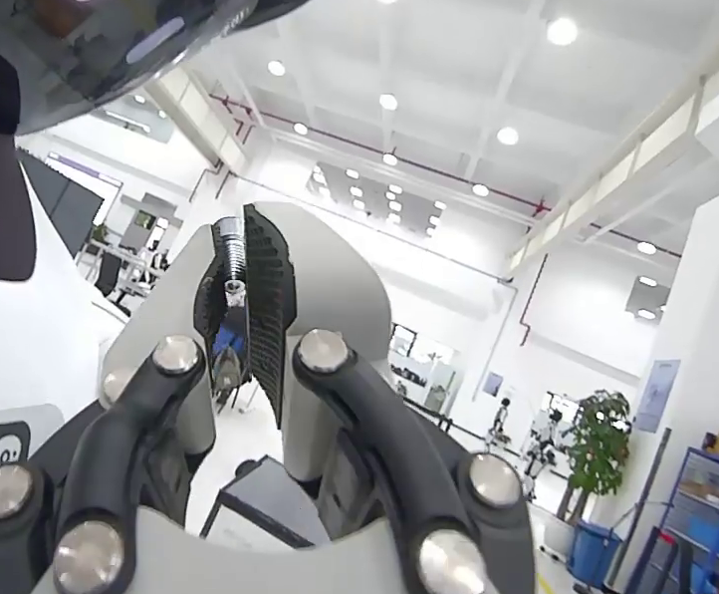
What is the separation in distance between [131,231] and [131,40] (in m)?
7.46

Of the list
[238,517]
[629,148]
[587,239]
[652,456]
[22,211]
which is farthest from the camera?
[587,239]

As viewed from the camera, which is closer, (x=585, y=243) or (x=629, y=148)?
(x=629, y=148)

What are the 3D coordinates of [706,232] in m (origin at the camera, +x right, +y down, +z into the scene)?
(3.539, -0.662, 5.353)

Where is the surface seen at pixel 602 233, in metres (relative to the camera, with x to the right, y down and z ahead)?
(3.858, -1.023, 8.289)

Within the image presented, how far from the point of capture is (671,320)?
17.865 ft

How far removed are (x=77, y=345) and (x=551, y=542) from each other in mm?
6883

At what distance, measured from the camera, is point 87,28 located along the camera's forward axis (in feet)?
0.66

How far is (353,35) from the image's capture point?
6.05 meters

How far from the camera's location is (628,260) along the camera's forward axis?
8.25 metres

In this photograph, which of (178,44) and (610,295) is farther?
(610,295)

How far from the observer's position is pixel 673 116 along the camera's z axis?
5.73 meters

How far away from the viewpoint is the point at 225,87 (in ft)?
25.20

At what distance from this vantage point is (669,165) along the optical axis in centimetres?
618.8

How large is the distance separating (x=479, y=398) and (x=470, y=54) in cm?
499.0

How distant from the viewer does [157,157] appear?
278.88 inches

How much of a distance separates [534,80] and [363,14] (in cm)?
228.8

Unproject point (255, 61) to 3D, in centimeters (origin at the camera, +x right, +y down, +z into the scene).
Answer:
(-167.3, -369.3, 705.6)

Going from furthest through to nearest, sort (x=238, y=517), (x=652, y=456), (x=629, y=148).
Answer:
1. (x=629, y=148)
2. (x=652, y=456)
3. (x=238, y=517)

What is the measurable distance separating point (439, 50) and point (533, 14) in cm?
123.1

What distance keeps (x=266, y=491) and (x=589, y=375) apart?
779.1cm

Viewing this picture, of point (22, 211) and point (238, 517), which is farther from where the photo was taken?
point (238, 517)

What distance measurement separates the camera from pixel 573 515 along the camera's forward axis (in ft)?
20.40
